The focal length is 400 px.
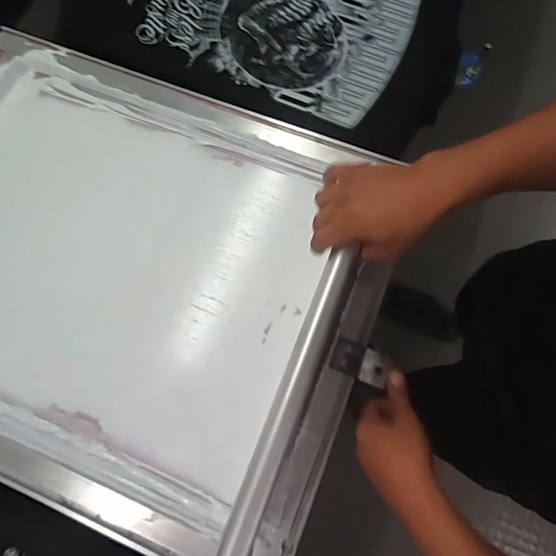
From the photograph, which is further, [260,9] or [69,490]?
[260,9]

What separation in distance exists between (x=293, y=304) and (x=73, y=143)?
0.42 metres

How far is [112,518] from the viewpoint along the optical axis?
50.7 cm

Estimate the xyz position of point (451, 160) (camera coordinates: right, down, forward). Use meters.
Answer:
(0.155, -0.104, 0.329)

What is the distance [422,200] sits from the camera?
335mm

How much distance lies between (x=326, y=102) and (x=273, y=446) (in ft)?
1.56

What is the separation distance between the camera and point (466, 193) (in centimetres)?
32.8

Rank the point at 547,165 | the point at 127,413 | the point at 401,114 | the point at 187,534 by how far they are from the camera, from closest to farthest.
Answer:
the point at 547,165 < the point at 187,534 < the point at 127,413 < the point at 401,114

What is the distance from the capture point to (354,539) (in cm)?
148.5

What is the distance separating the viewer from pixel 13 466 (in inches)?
20.81

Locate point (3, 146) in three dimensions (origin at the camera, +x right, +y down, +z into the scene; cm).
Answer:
(-40.1, -20.0, 62.7)

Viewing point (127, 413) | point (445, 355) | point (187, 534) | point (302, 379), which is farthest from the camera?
point (445, 355)

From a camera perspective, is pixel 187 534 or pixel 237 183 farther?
pixel 237 183

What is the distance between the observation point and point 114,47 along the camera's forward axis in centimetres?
62.2

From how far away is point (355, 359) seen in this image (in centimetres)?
49.3

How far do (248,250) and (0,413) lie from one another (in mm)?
346

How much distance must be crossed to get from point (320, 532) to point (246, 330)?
1.22m

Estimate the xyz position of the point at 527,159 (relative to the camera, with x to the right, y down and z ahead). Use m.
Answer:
(0.225, -0.106, 0.324)

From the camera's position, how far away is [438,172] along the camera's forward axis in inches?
13.00

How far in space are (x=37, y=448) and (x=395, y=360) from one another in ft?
3.24

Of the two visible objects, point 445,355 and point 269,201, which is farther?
point 445,355

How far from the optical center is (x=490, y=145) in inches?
12.86

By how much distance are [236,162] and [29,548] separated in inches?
20.72
